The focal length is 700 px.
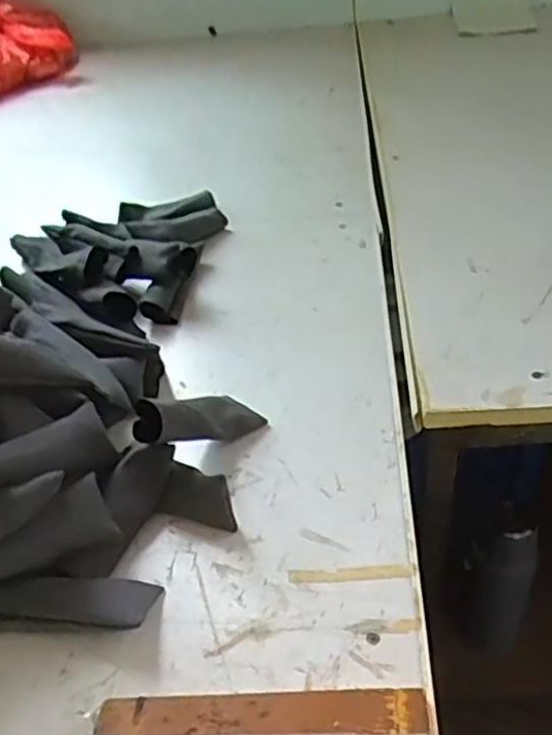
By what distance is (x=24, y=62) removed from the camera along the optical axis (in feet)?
3.534

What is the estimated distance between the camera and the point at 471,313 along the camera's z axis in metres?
0.595

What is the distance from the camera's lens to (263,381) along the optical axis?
1.865 ft

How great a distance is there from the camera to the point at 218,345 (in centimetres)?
61.3

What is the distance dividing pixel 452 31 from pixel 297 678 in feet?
3.033

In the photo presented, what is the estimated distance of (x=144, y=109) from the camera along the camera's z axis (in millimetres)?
1000

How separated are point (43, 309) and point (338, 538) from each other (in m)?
0.307

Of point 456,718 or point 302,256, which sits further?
point 456,718

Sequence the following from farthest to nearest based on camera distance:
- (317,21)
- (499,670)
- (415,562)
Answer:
(317,21), (499,670), (415,562)

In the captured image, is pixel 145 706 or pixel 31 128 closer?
pixel 145 706

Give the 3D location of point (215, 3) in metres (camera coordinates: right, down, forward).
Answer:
(-0.083, -0.525, 1.123)

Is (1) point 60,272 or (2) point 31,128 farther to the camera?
(2) point 31,128

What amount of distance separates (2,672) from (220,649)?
0.420 ft

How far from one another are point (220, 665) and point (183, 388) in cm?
24.7

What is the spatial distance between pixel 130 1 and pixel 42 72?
0.196m

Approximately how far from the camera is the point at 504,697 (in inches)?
37.59

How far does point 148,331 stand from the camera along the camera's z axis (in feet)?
2.088

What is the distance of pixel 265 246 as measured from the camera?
722 mm

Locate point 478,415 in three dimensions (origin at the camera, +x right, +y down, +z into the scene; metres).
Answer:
(0.153, 0.038, 0.518)

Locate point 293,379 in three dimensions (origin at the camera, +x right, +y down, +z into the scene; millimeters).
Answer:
(15, 12, 565)

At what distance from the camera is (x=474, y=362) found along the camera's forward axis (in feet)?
1.820

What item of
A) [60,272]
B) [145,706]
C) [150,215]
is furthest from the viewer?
[150,215]

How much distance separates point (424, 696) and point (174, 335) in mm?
382
